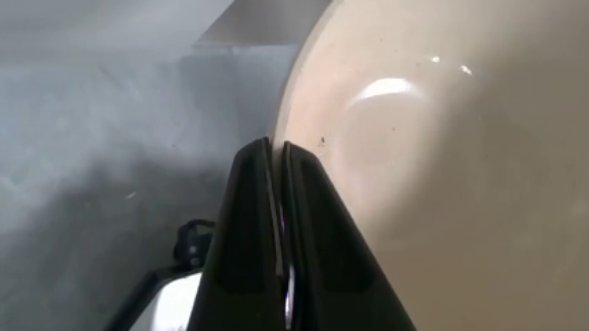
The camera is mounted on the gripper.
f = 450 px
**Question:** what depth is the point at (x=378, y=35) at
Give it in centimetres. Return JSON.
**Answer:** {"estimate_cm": 15.8}

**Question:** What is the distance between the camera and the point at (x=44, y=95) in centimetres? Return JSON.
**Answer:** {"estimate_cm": 61.9}

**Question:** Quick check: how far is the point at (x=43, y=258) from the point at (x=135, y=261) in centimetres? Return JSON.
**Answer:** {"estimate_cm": 14.1}

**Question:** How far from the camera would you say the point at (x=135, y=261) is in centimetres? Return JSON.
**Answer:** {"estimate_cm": 70.4}

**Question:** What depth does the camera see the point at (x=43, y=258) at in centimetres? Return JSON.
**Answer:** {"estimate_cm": 63.7}

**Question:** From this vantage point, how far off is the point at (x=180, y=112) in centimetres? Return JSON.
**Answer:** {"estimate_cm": 71.5}

